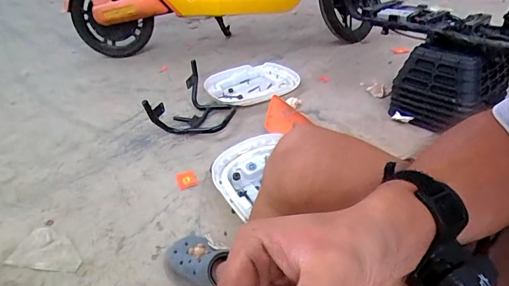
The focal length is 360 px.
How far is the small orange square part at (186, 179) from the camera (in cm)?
100.6
